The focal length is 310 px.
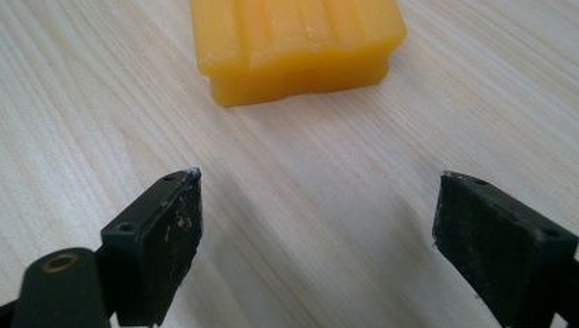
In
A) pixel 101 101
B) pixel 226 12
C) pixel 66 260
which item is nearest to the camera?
pixel 66 260

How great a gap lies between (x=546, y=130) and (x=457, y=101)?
0.129ft

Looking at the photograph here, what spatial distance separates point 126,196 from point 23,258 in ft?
0.135

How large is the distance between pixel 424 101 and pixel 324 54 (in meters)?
0.054

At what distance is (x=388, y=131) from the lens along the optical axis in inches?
5.10

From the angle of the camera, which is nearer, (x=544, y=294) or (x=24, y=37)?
(x=544, y=294)

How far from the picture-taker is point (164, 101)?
13.1 centimetres

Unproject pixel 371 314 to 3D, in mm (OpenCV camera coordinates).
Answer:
(29, 53, 109)

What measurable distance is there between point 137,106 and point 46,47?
0.180ft

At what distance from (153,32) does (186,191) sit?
0.098m

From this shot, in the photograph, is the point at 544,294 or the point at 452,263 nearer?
the point at 544,294

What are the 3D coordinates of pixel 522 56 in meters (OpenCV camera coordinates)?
(0.108, -0.050, 0.143)

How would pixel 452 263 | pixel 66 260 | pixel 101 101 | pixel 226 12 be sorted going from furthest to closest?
1. pixel 101 101
2. pixel 226 12
3. pixel 452 263
4. pixel 66 260

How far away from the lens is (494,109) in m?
0.135

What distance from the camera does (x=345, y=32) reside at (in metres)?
0.108

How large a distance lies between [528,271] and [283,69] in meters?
0.089

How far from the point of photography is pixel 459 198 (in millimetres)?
81

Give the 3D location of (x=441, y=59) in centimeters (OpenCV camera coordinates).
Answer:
(6.9, -4.8, 14.1)

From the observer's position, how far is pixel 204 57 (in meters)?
0.104

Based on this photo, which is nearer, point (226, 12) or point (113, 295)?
point (113, 295)

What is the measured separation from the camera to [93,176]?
12.1 cm

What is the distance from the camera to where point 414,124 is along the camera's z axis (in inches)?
5.15

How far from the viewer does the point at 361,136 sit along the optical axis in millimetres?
129
